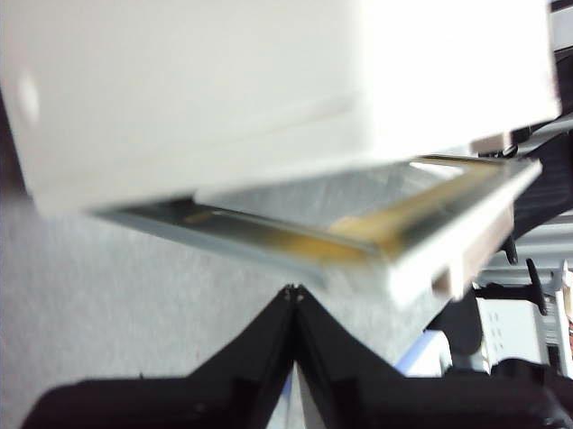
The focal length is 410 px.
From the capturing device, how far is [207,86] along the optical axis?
0.11 m

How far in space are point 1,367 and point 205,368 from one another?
176mm

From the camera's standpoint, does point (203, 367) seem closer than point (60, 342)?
Yes

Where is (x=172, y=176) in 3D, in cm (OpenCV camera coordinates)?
(-3.5, -1.2, 12.7)

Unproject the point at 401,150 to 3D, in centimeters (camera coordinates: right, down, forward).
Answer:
(2.9, -1.6, 10.2)

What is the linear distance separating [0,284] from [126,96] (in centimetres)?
14.0

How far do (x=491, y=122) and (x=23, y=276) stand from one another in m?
0.23

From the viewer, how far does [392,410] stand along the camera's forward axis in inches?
2.03

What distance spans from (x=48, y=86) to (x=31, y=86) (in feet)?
0.04

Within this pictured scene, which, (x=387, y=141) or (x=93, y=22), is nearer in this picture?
(x=387, y=141)

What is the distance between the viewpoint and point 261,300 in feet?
1.12

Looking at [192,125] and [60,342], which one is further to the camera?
[60,342]

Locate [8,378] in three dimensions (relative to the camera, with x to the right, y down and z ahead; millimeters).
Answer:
(-137, 81, 203)

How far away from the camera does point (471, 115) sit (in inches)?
5.84

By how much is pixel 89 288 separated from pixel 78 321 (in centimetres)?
1.8

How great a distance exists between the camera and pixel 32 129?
16.3 centimetres

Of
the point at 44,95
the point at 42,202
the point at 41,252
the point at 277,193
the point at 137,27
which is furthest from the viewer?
the point at 277,193

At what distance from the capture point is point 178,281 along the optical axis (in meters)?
0.28

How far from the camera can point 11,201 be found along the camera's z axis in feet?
0.69

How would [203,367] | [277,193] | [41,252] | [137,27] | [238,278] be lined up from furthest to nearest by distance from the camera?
[277,193]
[238,278]
[41,252]
[137,27]
[203,367]

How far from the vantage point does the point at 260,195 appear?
0.35 meters

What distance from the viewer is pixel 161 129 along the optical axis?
122mm
